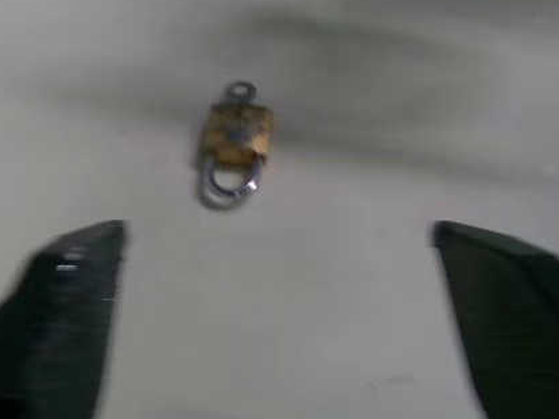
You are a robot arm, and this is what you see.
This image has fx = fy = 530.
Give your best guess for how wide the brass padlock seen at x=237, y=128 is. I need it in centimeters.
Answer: 2.4 cm
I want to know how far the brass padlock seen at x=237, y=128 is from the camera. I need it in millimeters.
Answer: 189 mm
